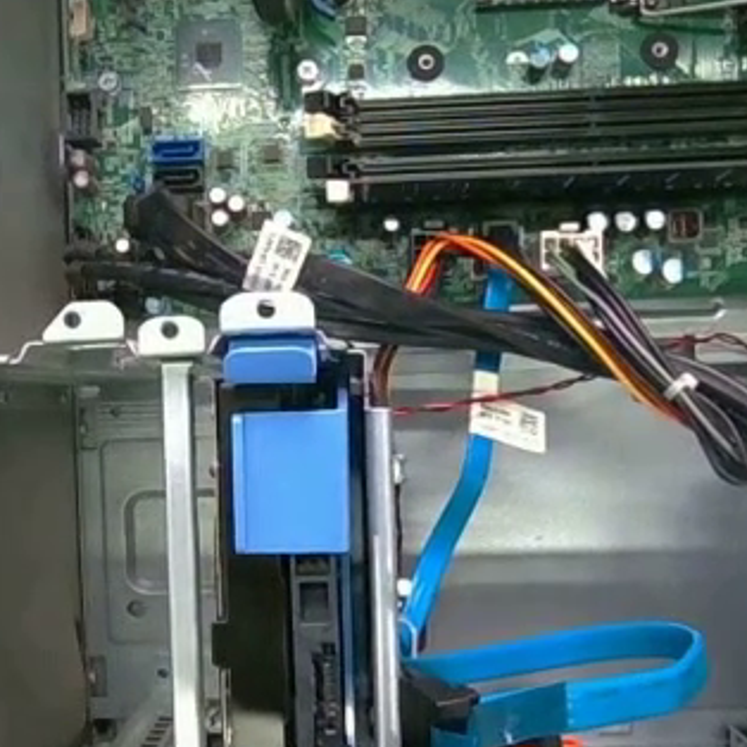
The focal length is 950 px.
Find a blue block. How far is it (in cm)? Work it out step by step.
Position in the image: (291, 469)
Edge pixels: (289, 411), (293, 552)
Size in pixels = √((293 - 289)² + (552 - 411)²) = 141 px
Physical size ≈ 2.6 cm
Distance = focal length × physical size / size in pixels = 950 × 2.6 / 141 = 17.5 cm
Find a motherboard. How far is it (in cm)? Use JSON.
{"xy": [379, 51], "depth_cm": 31.2}
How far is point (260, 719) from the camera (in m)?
0.181
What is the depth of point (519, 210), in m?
0.303
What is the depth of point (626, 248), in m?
0.305
